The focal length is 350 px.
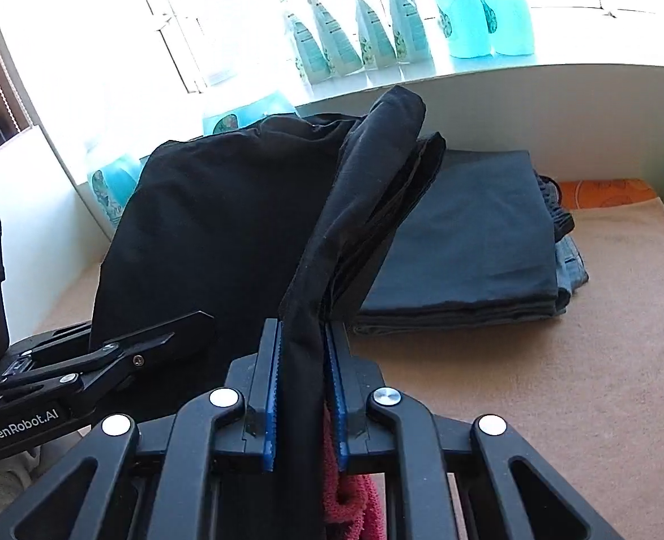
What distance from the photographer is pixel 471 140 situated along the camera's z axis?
43.7 centimetres

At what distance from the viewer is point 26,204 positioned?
56.1cm

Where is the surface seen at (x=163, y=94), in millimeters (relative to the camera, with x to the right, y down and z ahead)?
(-526, -555, 923)

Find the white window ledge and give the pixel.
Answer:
(574, 46)

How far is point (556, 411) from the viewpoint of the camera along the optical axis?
0.225 metres

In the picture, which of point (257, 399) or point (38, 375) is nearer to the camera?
point (257, 399)

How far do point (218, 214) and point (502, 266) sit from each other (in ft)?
0.741

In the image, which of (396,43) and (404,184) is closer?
(404,184)

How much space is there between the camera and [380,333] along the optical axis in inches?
13.49

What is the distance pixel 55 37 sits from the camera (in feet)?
1.776

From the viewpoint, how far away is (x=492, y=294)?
0.261 m

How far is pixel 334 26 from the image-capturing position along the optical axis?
493 mm

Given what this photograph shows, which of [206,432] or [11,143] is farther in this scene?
[11,143]

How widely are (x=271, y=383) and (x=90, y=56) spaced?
1.046m

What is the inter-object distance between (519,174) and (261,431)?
1.144 ft

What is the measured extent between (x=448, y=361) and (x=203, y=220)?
23.7 cm

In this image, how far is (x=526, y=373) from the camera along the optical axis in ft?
0.856

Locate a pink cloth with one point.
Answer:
[355,524]

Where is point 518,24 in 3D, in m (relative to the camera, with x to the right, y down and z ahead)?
(0.277, -0.336, 0.355)
